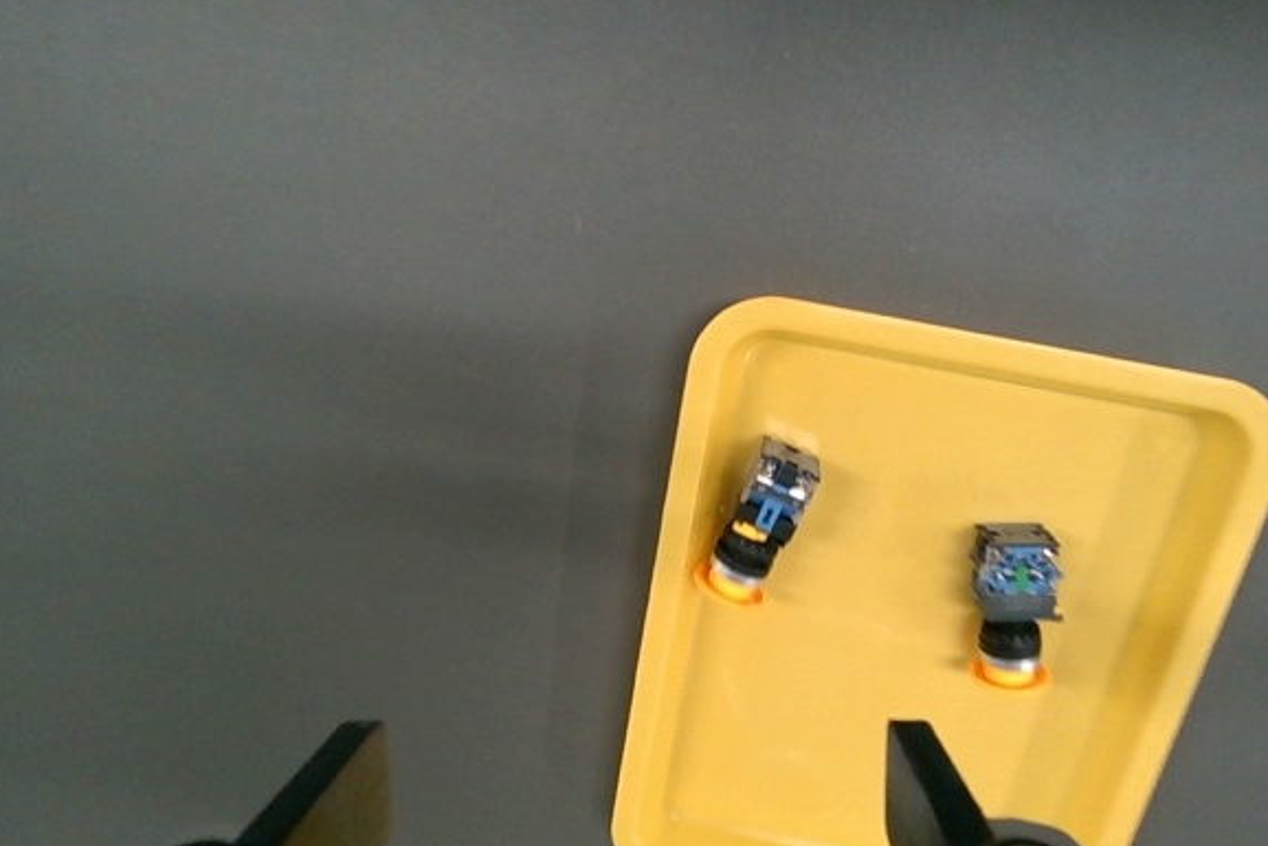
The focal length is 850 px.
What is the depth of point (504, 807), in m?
0.506
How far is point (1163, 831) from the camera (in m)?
0.462
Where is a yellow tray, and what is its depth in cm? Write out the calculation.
Position in the image: (941, 431)
Edges: (654, 582), (1196, 682)
Size in pixels = sqrt((1196 - 654)**2 + (682 - 582)**2) = 551 px
Real size ~ 26.4 cm
Depth = focal length * real size / size in pixels = 850 * 26.4 / 551 = 40.7 cm
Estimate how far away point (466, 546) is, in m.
0.457
